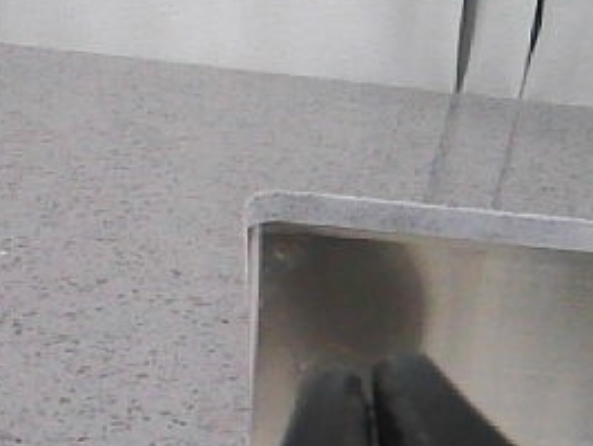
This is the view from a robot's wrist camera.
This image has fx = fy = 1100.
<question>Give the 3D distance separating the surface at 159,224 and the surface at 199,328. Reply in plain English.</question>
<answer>About 74 mm.</answer>
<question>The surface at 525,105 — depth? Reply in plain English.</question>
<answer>596 mm from the camera.</answer>
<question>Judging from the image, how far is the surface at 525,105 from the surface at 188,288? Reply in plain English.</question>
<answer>My estimate is 297 mm.</answer>
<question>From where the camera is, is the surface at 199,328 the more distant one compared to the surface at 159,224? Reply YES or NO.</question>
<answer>NO</answer>
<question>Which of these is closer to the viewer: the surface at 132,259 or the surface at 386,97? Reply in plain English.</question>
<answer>The surface at 132,259 is the nearer one.</answer>
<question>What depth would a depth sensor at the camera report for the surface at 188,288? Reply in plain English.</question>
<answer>Looks like 361 mm.</answer>
